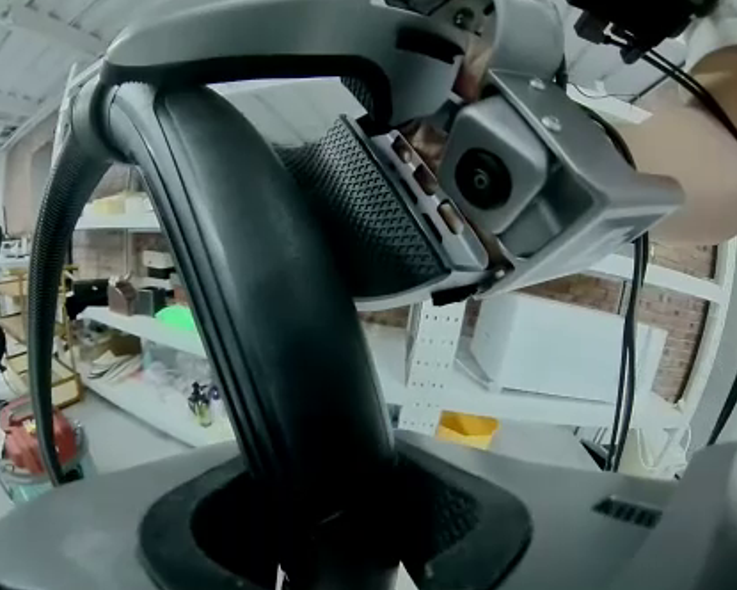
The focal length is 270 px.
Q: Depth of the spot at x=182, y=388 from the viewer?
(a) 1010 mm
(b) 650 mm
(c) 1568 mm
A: (a)
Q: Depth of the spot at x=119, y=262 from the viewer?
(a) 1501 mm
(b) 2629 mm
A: (a)
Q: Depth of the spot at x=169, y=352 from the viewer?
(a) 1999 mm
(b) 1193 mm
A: (b)
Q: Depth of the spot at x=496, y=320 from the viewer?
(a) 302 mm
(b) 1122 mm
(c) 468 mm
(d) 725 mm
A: (d)
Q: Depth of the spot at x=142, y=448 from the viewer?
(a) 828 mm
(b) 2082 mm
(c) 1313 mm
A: (a)
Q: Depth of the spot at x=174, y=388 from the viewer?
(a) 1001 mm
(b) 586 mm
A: (a)
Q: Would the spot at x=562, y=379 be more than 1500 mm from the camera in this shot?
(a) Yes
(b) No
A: (b)
